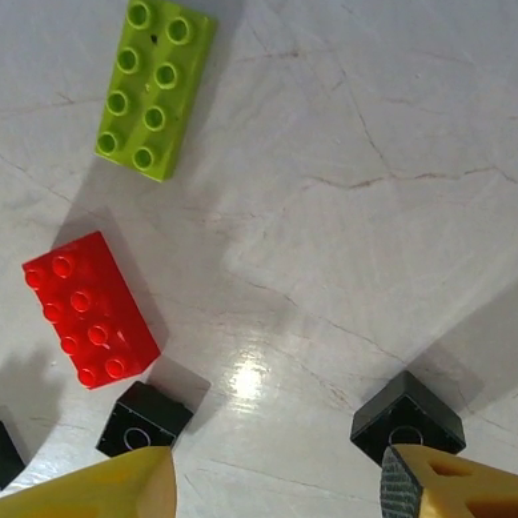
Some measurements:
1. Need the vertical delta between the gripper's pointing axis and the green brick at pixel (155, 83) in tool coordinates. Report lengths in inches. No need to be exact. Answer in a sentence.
Aligning the fingers with the green brick at pixel (155, 83), as seen in the wrist camera, takes a vertical move of 2 inches up.
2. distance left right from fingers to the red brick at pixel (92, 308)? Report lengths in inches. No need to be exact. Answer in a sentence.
The lateral shift required before the jaws line up with the red brick at pixel (92, 308) is 3 inches to the left.
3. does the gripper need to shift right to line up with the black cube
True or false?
True
